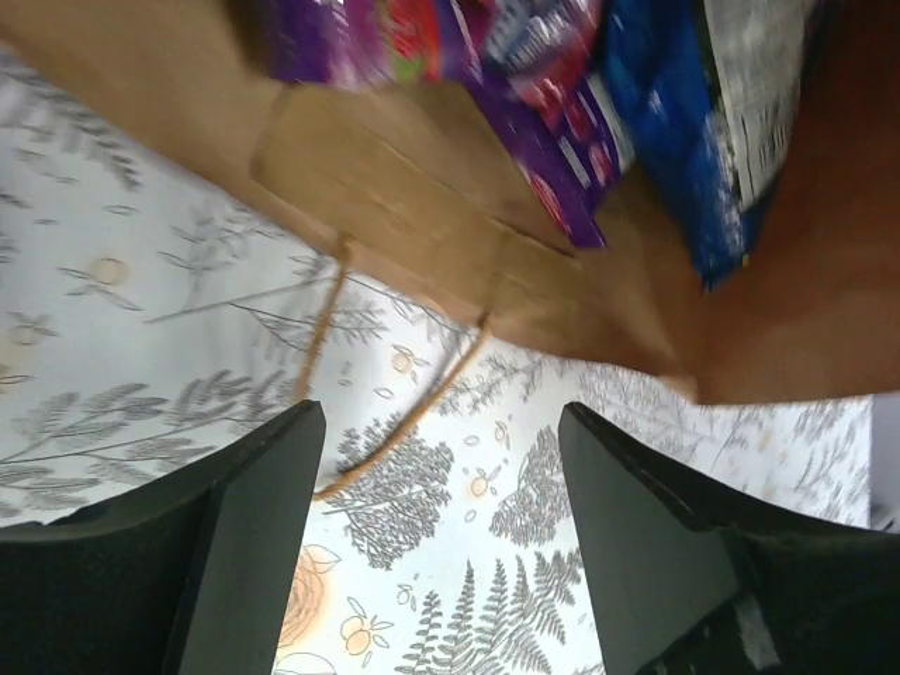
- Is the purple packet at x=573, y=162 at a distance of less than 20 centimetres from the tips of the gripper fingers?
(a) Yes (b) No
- a
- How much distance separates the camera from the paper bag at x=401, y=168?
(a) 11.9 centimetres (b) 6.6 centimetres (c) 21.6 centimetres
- c
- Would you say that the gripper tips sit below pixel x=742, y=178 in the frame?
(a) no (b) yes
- b
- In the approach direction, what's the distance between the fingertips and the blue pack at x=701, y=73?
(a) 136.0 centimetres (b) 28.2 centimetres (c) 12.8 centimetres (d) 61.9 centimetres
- c
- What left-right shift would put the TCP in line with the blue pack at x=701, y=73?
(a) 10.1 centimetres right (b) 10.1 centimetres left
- a
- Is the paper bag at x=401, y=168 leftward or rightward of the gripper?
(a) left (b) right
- a
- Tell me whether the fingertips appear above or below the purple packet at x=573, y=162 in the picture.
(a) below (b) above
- a
